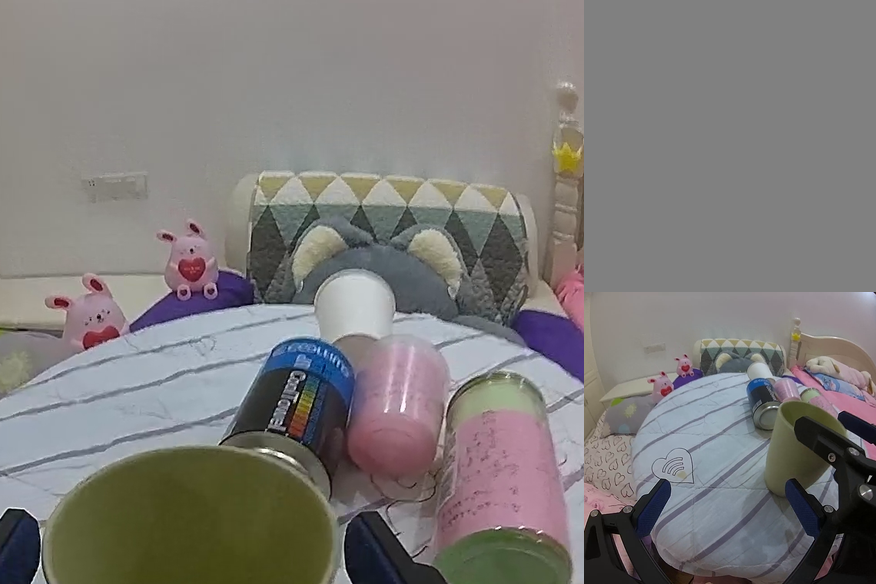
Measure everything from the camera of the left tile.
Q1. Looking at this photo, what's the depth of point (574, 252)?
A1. approximately 1070 millimetres

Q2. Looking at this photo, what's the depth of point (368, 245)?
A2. approximately 971 millimetres

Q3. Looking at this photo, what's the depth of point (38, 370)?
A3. approximately 948 millimetres

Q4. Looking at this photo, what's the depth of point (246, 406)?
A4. approximately 246 millimetres

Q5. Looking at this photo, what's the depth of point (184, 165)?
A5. approximately 1291 millimetres

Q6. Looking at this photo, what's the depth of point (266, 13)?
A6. approximately 1085 millimetres

